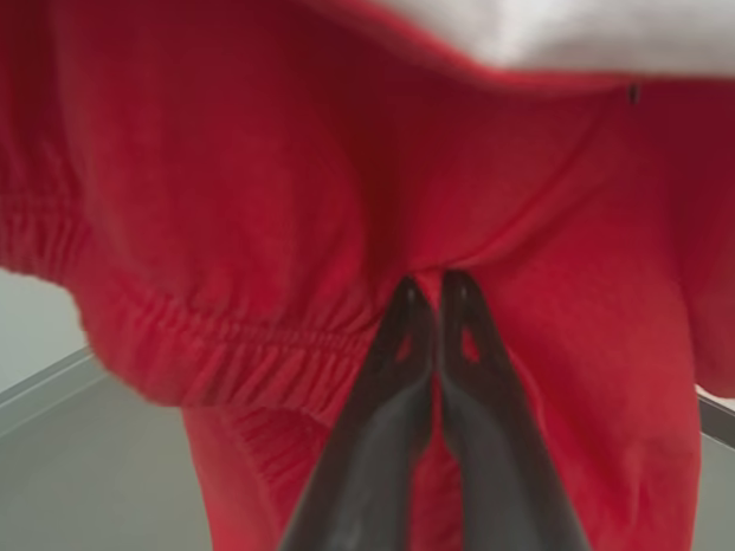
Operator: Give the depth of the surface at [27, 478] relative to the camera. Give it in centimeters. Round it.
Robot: 80
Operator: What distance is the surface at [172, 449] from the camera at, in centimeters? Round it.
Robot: 79
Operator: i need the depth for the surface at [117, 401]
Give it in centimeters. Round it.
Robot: 88
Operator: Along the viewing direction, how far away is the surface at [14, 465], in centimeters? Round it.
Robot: 82
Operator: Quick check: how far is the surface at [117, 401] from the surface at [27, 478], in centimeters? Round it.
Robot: 14
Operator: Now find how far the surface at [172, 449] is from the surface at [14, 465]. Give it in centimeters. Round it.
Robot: 21
